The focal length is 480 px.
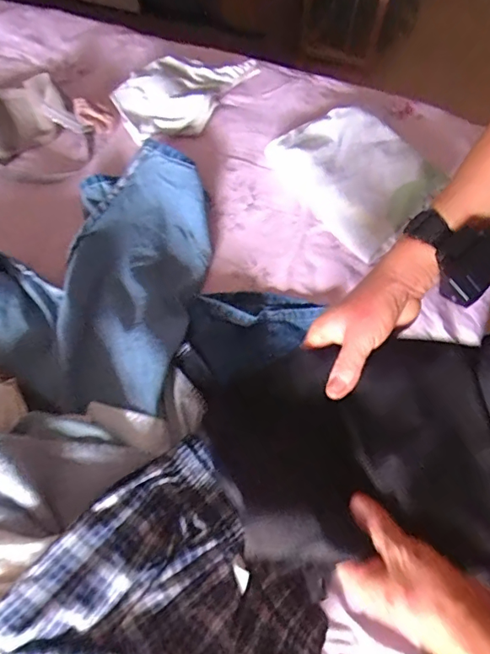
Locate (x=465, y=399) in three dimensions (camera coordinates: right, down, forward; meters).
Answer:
(0.167, 0.055, 0.364)

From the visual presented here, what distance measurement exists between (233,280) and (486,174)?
0.38 metres

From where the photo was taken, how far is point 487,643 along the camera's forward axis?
27.5 cm

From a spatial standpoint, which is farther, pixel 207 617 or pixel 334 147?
pixel 334 147

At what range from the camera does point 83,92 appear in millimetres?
834

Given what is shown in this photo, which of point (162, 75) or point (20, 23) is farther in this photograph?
point (20, 23)

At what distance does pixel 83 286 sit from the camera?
638mm

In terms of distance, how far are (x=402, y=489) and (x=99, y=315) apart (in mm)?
426

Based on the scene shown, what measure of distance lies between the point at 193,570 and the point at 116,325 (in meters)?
0.30

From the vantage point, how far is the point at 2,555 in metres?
0.46

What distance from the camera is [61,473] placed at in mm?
509

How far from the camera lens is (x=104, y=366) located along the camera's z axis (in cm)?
59.3

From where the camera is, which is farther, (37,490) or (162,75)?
(162,75)

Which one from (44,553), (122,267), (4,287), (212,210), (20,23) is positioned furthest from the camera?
(20,23)

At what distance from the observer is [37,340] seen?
61.1cm

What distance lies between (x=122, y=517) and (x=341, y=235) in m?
0.49

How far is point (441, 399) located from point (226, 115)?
646mm

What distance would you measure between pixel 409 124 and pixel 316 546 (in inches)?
30.40

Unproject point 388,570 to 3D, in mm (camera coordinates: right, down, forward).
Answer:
(96, 164, 321)

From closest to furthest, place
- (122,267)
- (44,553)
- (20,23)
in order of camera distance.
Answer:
(44,553) → (122,267) → (20,23)

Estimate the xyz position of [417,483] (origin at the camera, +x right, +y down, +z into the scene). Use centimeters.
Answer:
(12.9, 11.8, 36.0)

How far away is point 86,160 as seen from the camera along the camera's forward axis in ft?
2.61

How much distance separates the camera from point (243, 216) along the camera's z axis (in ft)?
2.46
